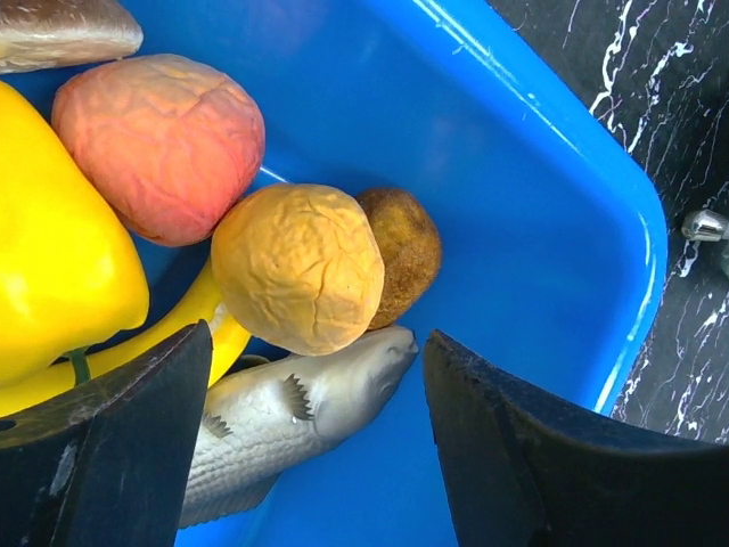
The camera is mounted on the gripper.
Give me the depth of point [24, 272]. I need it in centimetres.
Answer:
12.1
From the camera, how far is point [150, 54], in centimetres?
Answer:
15.5
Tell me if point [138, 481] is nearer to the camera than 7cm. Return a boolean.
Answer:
false
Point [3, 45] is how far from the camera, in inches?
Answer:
4.2
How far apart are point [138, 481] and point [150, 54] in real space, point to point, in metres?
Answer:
0.132
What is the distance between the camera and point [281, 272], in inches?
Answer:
5.8
